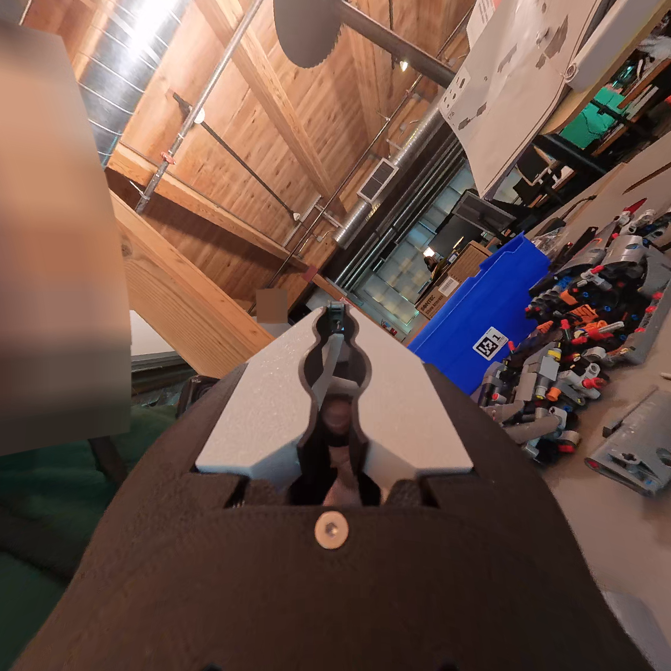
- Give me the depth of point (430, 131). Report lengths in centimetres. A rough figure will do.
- It's about 459 cm away.
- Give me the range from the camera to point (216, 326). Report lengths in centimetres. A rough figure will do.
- Roughly 77 cm.
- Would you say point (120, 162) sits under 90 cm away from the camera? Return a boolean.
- false
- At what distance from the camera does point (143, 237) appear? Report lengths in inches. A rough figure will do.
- Estimated at 34 in.
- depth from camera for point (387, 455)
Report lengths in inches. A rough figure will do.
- It's 3 in away.
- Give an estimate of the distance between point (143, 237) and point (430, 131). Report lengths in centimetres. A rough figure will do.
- Estimated: 525 cm.
